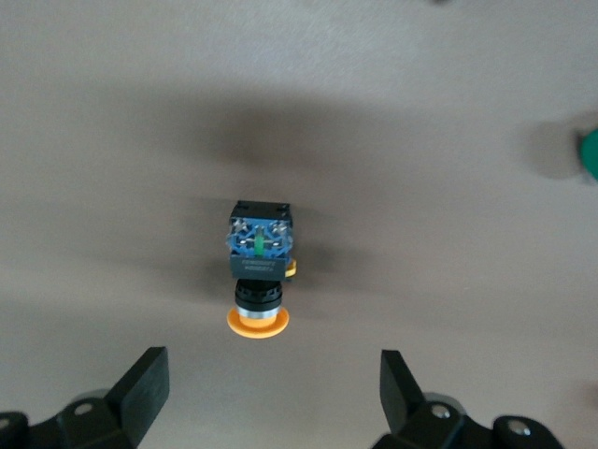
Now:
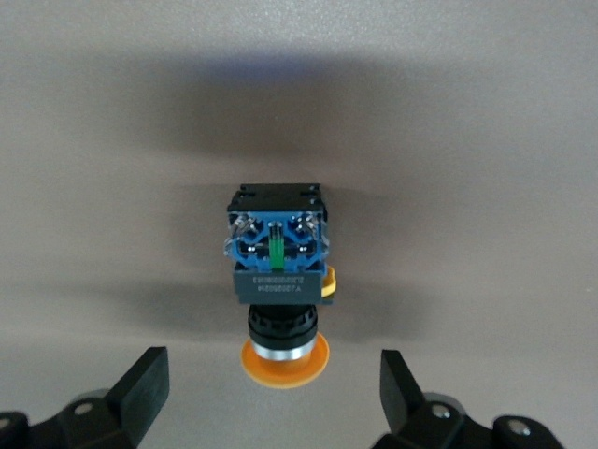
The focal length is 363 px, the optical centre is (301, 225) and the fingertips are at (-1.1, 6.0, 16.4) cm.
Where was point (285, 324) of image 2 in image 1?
[260, 293]
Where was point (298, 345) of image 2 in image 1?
[268, 309]
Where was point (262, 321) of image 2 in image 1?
[245, 291]
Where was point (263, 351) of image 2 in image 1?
[244, 312]
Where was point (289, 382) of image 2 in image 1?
[260, 334]
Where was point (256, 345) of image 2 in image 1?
[239, 308]
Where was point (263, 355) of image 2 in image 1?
[244, 315]
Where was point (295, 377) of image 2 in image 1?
[265, 331]
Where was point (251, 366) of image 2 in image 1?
[234, 322]
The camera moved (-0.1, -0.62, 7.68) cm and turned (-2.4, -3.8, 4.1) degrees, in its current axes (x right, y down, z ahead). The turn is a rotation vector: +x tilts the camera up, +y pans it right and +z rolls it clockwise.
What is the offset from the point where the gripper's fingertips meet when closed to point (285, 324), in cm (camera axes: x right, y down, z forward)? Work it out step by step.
Match in image 1: (260, 293)
Lens distortion: small
Without the rotation = (260, 293) rotated by (2.4, 3.8, -4.1) degrees = (289, 279)
Shift in y = 279 - 324 = -45 px
Pixels from centre = 279 - 225 = 54 px
Depth = (focal length * move down - pixels from centre * move ahead) / shift = (363 * (-0.62) - 54 * 7.68) / (-45) = (-225.06 - 414.72) / (-45) = -639.78 / (-45) = 14.2 cm
Right of the camera = (x - centre x) * depth / focal length = (285 - 301) * 14.2 / 363 = -0.6 cm
Down from the camera = (y - centre y) * depth / focal length = (324 - 225) * 14.2 / 363 = 3.9 cm
From the fingertips = (right, down, depth) - fingertips = (-0.6, 3.9, 14.2) - (-1.1, 6.0, 16.4) = (0.5, -2.1, -2.2) cm
If I closed now, would that point be between the fingertips? no
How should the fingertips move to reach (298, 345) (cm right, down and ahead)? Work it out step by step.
Match in image 1: (268, 309)
Lens distortion: small
Without the rotation = (268, 309) rotated by (2.4, 3.8, -4.1) degrees = (298, 294)
Shift in y = 294 - 345 = -51 px
Pixels from centre = 294 - 225 = 69 px
Depth = (focal length * move down - pixels from centre * move ahead) / shift = (363 * (-0.62) - 69 * 7.68) / (-51) = (-225.06 - 529.92) / (-51) = -754.98 / (-51) = 14.8 cm
Right of the camera = (x - centre x) * depth / focal length = (298 - 301) * 14.8 / 363 = -0.1 cm
Down from the camera = (y - centre y) * depth / focal length = (345 - 225) * 14.8 / 363 = 4.9 cm
From the fingertips = (right, down, depth) - fingertips = (-0.1, 4.9, 14.8) - (-1.1, 6.0, 16.4) = (1.0, -1.1, -1.6) cm
If I closed now, would that point be between the fingertips? maybe
